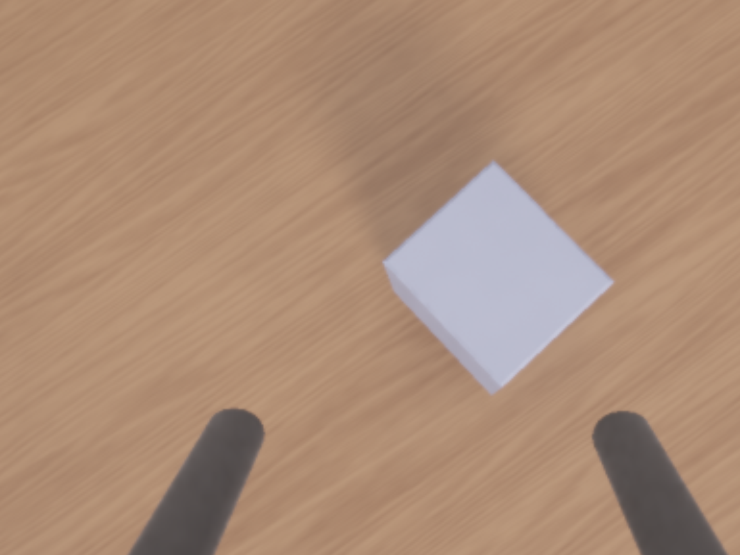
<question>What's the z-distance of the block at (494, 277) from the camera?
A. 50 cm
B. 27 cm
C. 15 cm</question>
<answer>B</answer>
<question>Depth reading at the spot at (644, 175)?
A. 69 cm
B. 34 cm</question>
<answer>B</answer>
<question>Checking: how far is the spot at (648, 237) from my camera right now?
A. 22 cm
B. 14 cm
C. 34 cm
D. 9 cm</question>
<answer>C</answer>
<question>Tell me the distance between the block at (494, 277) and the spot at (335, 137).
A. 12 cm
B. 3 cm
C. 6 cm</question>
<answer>A</answer>
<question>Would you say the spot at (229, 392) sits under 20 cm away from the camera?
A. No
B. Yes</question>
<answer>A</answer>
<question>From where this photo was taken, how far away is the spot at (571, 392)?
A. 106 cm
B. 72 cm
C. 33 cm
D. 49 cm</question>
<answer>C</answer>
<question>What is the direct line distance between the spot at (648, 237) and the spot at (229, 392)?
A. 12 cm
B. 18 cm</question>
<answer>B</answer>
